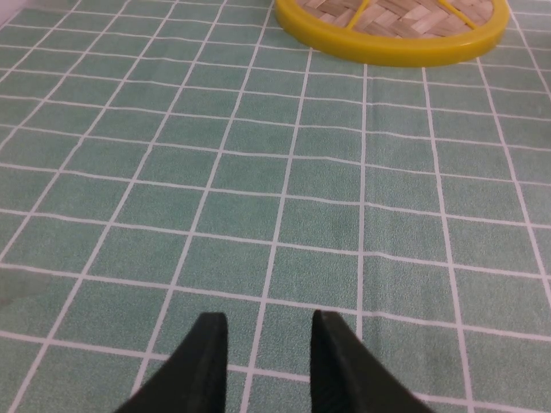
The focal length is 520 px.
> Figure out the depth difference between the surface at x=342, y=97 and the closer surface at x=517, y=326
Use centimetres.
approximately 15.3 cm
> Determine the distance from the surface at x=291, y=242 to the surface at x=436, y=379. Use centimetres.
approximately 10.7 cm
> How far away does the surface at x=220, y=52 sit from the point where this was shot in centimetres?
approximately 47.4 cm
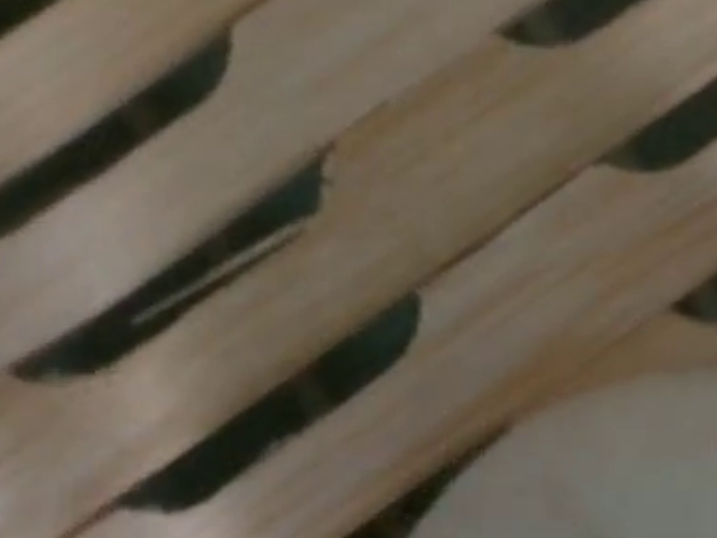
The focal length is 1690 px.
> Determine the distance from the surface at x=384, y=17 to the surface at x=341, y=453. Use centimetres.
approximately 3.8 cm
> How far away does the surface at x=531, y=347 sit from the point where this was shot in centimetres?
approximately 14.7 cm
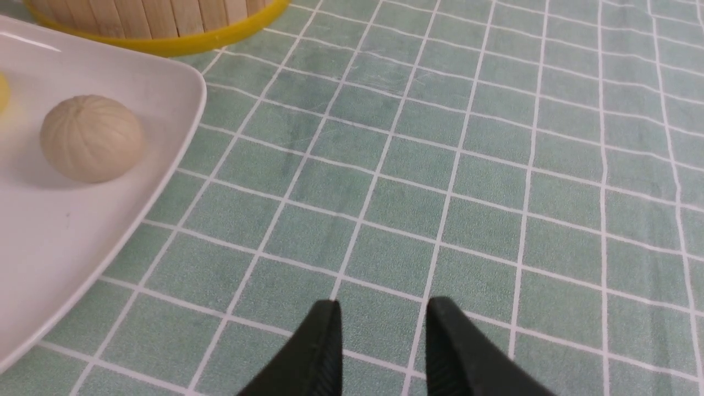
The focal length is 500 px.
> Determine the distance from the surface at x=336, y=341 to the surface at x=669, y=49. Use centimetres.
approximately 46.3 cm
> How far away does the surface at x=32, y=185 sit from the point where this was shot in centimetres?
approximately 29.1 cm
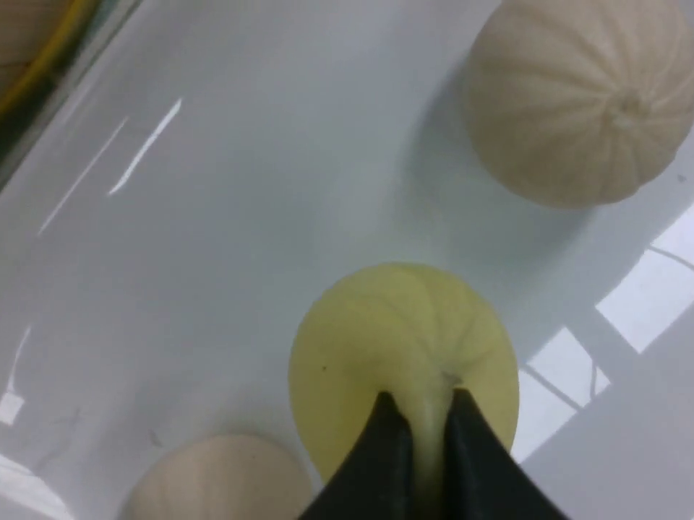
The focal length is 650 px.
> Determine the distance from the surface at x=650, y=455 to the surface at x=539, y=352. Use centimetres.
approximately 5.5 cm
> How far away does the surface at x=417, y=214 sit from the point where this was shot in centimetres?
approximately 17.6 cm
